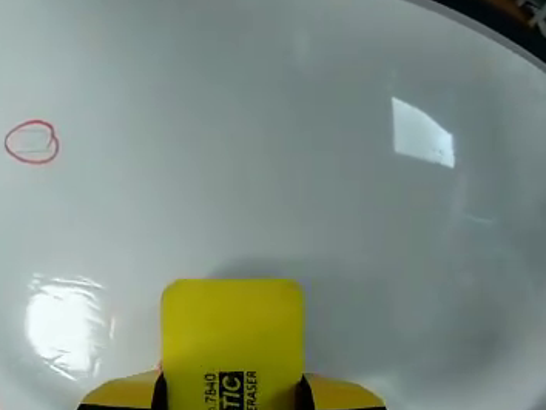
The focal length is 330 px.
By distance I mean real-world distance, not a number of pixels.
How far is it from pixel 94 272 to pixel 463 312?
0.613 ft

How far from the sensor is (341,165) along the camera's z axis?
15.3 centimetres

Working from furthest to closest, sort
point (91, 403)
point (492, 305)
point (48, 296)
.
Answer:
point (492, 305) > point (48, 296) > point (91, 403)

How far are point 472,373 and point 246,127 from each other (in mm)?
181

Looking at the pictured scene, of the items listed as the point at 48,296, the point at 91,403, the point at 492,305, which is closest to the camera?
the point at 91,403

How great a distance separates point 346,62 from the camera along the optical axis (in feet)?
0.548

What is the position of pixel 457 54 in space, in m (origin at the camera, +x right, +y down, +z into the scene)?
(0.131, -0.106, 0.183)

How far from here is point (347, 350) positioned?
0.135m

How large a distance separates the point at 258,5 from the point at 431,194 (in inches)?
5.71

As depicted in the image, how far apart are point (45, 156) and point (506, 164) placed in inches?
10.63

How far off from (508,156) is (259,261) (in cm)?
17.5

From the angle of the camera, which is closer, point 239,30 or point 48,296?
point 48,296

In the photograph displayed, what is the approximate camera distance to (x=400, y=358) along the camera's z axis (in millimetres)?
137

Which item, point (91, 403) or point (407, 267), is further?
point (407, 267)

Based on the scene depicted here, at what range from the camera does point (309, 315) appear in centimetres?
13.7

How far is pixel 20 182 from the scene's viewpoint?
13.3 cm

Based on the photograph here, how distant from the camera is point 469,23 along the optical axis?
0.195m

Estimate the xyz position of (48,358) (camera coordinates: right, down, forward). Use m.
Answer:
(-0.108, 0.073, 0.117)

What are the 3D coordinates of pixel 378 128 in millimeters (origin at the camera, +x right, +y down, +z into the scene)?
(55, -40, 160)

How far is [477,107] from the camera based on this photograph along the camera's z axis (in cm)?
17.5

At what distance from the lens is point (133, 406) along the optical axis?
0.067 m

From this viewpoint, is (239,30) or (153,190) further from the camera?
(239,30)

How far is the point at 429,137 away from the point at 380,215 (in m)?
0.057
